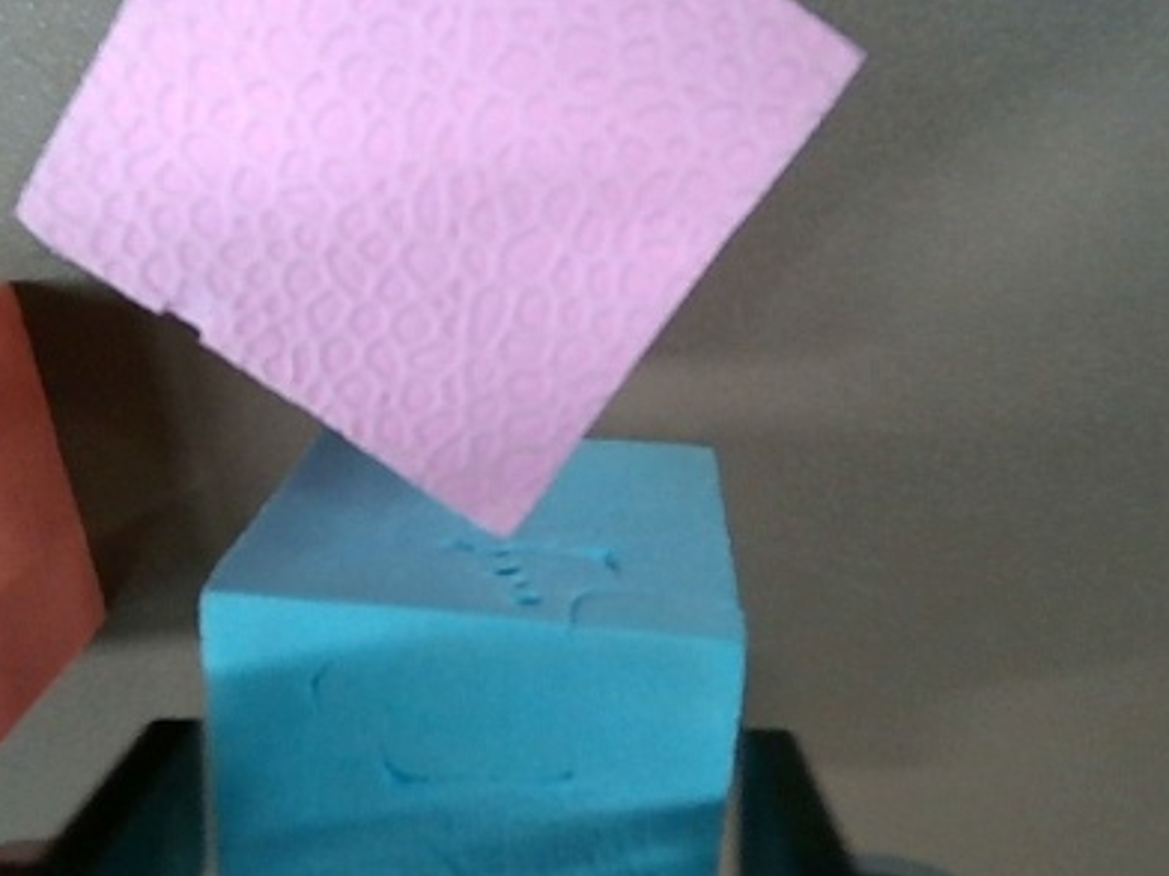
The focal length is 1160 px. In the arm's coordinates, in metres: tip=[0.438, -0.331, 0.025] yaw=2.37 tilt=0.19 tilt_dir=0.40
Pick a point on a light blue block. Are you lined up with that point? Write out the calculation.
Light blue block: at (469, 761)
Going straight down, the gripper lands at: (470, 807)
Offset right in the picture ≈ 0.004 m
Offset up in the picture ≈ 0.025 m
Picture right, in the arm's axes = (cos(yaw), sin(yaw)) = (cos(2.37), sin(2.37)) = (-0.717, 0.697)
Picture up, in the arm's axes = (-sin(yaw), cos(yaw)) = (-0.697, -0.717)
Move = offset right · picture right + offset up · picture up = 0.004 · (-0.717, 0.697) + 0.025 · (-0.697, -0.717) = (-0.020, -0.015) m
Goal = tip + move = (0.438, -0.331) + (-0.020, -0.015) = (0.418, -0.346) m
Length of the move = √((-0.020)² + (-0.015)²) = 0.025 m
Lined up (within 0.02 m)? 0.025 ≥ 0.02, so no
